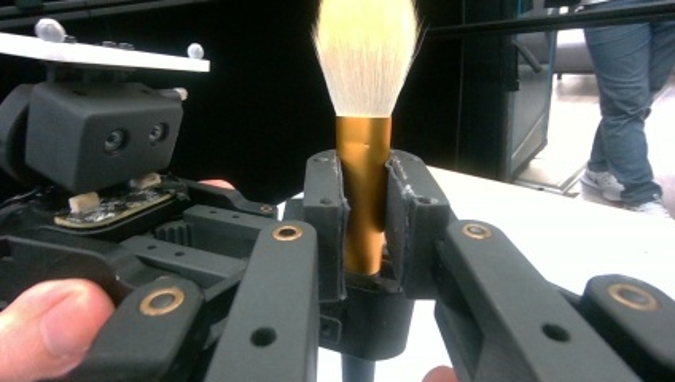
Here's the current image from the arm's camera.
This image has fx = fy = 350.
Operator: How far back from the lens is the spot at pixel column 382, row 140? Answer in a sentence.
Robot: The range from the camera to the spot at pixel column 382, row 140 is 4.1 inches.
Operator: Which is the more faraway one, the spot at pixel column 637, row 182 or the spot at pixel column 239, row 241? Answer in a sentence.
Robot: Of the spot at pixel column 637, row 182 and the spot at pixel column 239, row 241, the one with the larger depth is the spot at pixel column 637, row 182.
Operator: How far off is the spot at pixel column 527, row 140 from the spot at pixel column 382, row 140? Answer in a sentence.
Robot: The real-world distance between the spot at pixel column 382, row 140 and the spot at pixel column 527, row 140 is approximately 73.9 inches.
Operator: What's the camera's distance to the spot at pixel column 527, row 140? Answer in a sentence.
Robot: The camera sees the spot at pixel column 527, row 140 at a depth of 67.5 inches.
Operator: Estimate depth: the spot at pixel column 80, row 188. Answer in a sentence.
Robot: Looking through the camera, the spot at pixel column 80, row 188 is about 4.7 inches away.
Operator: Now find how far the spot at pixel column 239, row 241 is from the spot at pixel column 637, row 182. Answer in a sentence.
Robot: The spot at pixel column 239, row 241 lies at a distance from the spot at pixel column 637, row 182 of about 65.2 inches.
